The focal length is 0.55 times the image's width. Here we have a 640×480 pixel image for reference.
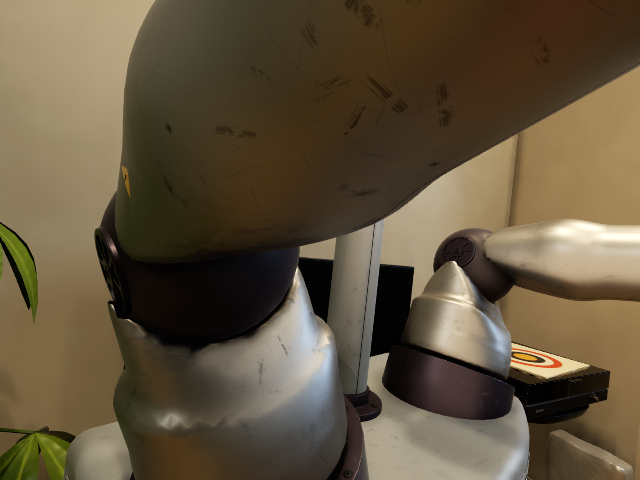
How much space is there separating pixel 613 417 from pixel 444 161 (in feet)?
5.33

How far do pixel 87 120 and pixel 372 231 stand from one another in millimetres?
797

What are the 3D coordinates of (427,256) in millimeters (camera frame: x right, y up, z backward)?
(416, -64, -1383)

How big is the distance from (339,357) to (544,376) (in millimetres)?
883

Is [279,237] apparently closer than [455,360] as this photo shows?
Yes

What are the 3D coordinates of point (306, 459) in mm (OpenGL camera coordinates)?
(-7, -119, -193)

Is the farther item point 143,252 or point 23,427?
point 23,427

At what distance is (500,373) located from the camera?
428 mm

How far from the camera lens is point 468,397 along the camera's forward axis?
15.73 inches

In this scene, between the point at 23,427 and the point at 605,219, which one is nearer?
the point at 23,427

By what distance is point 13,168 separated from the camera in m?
0.77

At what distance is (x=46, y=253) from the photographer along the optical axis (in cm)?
80.7

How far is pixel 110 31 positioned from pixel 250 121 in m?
1.02

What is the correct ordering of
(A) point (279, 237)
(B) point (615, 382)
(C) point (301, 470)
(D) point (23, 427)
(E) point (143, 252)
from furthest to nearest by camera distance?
(B) point (615, 382) > (D) point (23, 427) > (C) point (301, 470) > (E) point (143, 252) > (A) point (279, 237)

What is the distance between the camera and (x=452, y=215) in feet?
4.72

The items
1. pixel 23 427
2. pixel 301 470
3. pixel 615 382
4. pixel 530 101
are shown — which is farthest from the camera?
pixel 615 382

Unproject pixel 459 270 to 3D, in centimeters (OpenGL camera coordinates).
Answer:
(18.4, -4.0, -47.2)

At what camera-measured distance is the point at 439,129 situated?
0.07 m

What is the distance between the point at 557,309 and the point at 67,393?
1.63 m

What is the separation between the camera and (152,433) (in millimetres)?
172

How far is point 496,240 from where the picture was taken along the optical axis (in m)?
0.46

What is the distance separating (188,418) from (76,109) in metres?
0.90

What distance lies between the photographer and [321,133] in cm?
7.2
